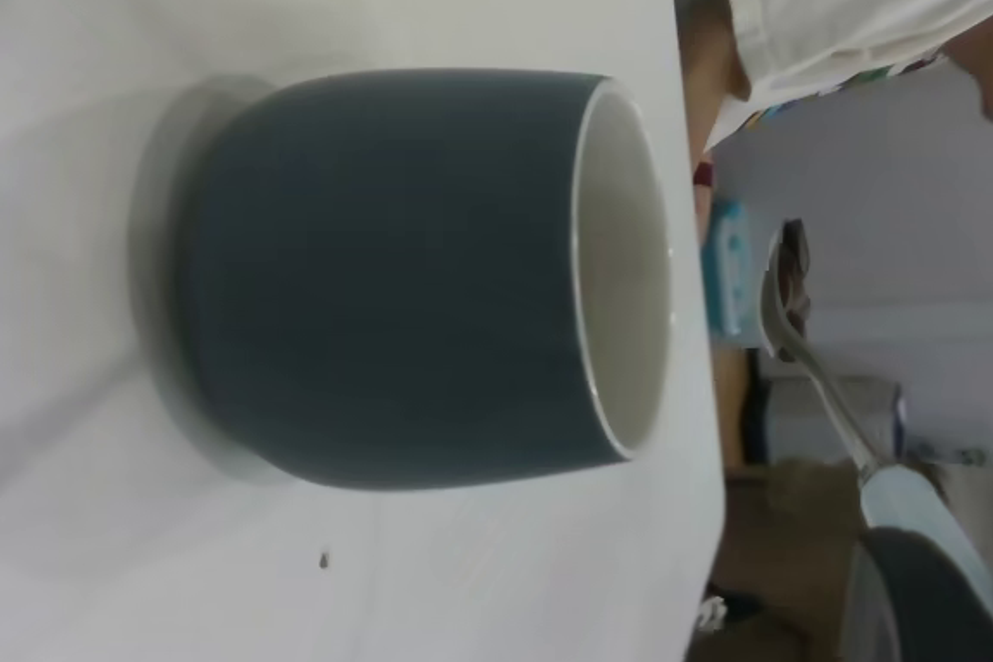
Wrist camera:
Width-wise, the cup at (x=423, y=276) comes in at 11 cm.
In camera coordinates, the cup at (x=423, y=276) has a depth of 20 cm.
